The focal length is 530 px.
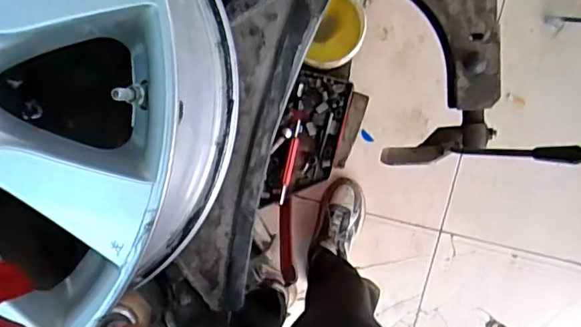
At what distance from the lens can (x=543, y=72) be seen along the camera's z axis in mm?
1176

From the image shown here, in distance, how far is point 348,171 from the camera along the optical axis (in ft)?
4.22

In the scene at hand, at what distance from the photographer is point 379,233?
1.27 m

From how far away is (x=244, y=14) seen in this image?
0.53 metres

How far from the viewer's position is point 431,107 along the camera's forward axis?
121.2cm

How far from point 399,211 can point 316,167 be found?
53.4cm

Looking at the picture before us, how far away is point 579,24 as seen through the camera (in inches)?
44.79

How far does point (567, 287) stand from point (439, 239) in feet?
1.07

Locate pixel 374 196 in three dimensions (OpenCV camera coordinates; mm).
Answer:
(202, 80, 1265)

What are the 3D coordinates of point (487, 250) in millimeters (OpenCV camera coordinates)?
(477, 211, 1276)

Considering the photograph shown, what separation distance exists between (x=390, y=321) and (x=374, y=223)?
26.1cm

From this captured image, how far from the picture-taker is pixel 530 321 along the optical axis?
1.29 meters

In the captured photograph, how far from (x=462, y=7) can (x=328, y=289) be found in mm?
517

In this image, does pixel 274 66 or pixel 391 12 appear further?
pixel 391 12

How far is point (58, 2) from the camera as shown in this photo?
0.31 m

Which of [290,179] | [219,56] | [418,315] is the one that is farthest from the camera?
[418,315]

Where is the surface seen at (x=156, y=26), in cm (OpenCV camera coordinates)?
(-7.8, -7.9, 30.4)

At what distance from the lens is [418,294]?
1314 mm

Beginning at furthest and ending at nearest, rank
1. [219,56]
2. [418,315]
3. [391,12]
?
[418,315]
[391,12]
[219,56]

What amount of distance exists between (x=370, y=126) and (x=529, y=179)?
0.39 m

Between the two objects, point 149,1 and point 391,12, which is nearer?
point 149,1

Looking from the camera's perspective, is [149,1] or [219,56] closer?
[149,1]

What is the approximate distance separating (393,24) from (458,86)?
0.35m
